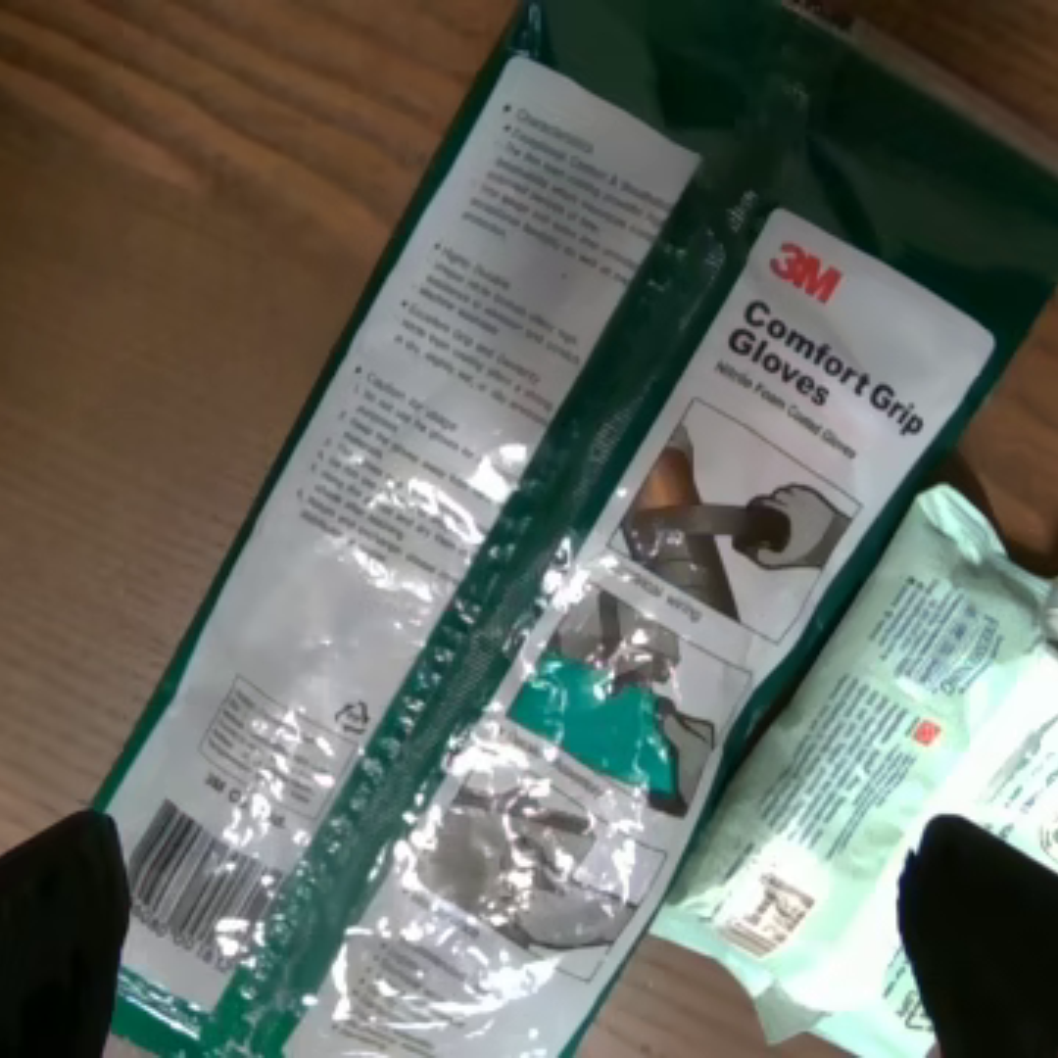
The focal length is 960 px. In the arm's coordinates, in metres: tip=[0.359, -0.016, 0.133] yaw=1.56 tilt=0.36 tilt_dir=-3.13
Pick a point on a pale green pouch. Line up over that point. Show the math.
Pale green pouch: pixel (980, 709)
Going straight down, the gripper lands at: (508, 621)
Error right in the picture ≈ 0.106 m
Error up in the picture ≈ -0.017 m
Picture right, in the arm's axes = (cos(yaw), sin(yaw)) = (cos(1.56), sin(1.56)) = (0.011, 1.000)
Picture up, in the arm's axes = (-sin(yaw), cos(yaw)) = (-1.000, 0.011)
Move = error right · picture right + error up · picture up = 0.106 · (0.011, 1.000) + (-0.017) · (-1.000, 0.011) = (0.018, 0.106) m
Target = tip + move = (0.359, -0.016) + (0.018, 0.106) = (0.377, 0.090) m
Distance to move = √(0.018² + 0.106²) = 0.108 m
Lined up before moving (within 0.02 m)? 0.108 ≥ 0.02, so no
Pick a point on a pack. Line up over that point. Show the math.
Pack: pixel (718, 274)
Going straight down, the gripper lands at: (508, 621)
Error right in the picture ≈ 0.046 m
Error up in the picture ≈ 0.080 m
Picture right, in the arm's axes = (cos(yaw), sin(yaw)) = (cos(1.56), sin(1.56)) = (0.011, 1.000)
Picture up, in the arm's axes = (-sin(yaw), cos(yaw)) = (-1.000, 0.011)
Move = error right · picture right + error up · picture up = 0.046 · (0.011, 1.000) + 0.080 · (-1.000, 0.011) = (-0.079, 0.047) m
Target = tip + move = (0.359, -0.016) + (-0.079, 0.047) = (0.280, 0.031) m
Distance to move = √((-0.079)² + 0.047²) = 0.092 m
Lined up before moving (within 0.02 m)? 0.092 ≥ 0.02, so no
